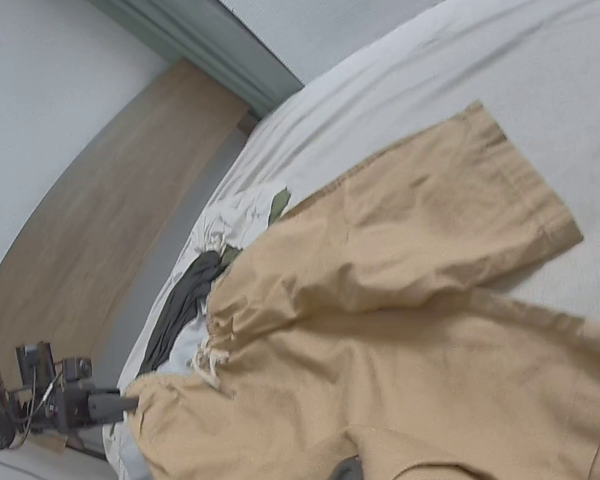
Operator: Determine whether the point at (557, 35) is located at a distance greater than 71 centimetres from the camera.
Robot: No.
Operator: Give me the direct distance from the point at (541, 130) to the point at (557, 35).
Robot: ~21.8 centimetres
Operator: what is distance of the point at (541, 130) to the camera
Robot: I'd estimate 22.4 centimetres.
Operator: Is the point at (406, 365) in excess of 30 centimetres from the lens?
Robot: No.
